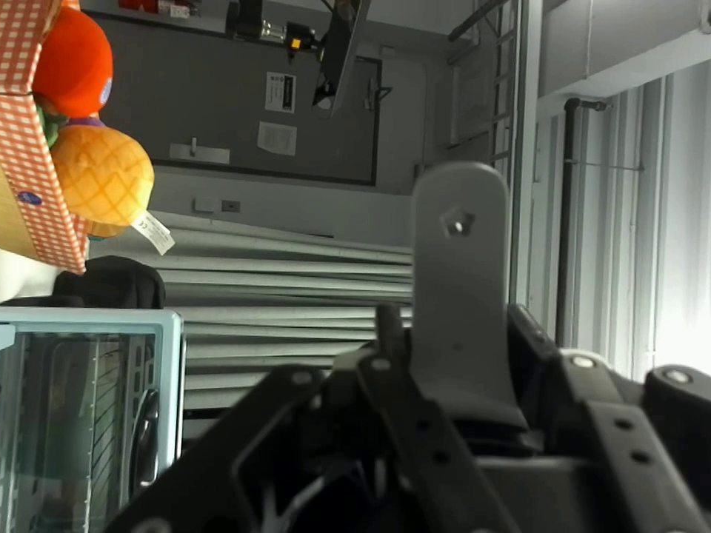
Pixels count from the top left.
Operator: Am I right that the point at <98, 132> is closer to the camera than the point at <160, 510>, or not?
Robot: No
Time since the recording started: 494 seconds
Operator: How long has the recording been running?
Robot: 494 seconds
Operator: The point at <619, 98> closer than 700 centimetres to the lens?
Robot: Yes
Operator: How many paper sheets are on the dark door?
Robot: Two
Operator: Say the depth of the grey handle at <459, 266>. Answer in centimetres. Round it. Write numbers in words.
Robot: Fifteen centimetres
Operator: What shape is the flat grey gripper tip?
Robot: Rounded rectangle
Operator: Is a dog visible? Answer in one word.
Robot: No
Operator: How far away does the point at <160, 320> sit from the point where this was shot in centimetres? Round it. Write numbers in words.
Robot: Fifty-two centimetres
